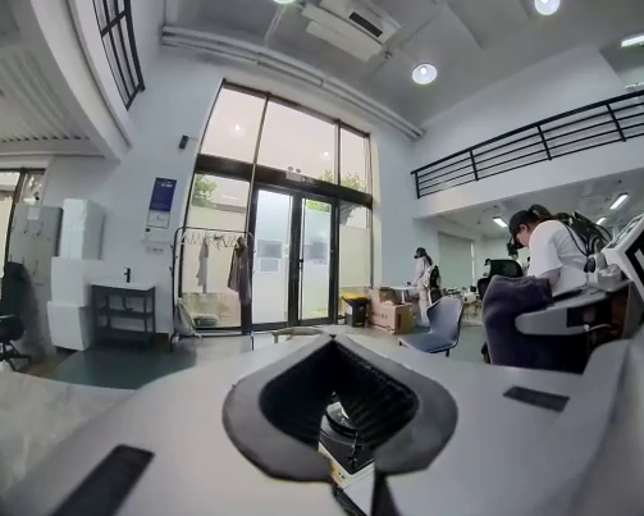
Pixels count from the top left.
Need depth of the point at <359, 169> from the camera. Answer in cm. Depth: 386.0 cm.
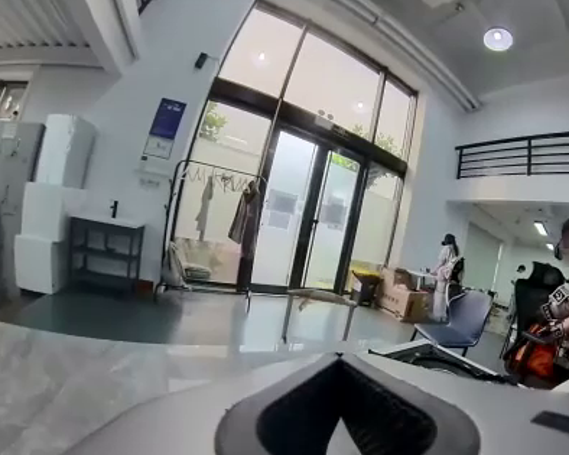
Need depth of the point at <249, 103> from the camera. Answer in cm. Depth: 271.7 cm.
